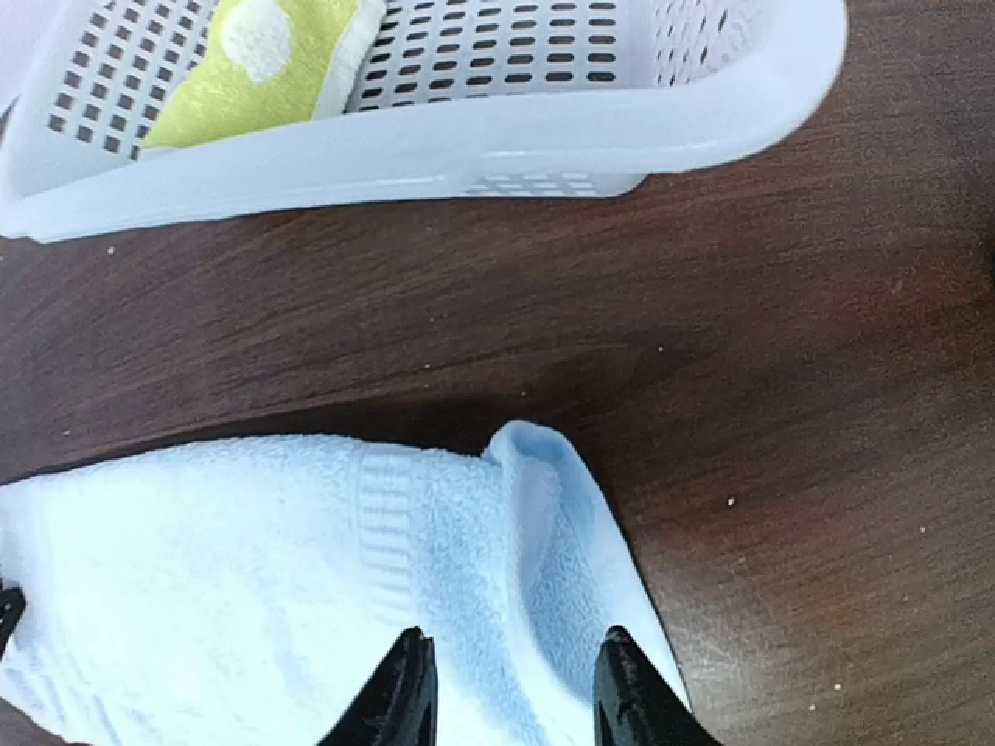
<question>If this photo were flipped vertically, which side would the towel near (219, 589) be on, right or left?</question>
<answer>left</answer>
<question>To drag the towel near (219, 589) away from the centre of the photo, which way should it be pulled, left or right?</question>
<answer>left</answer>
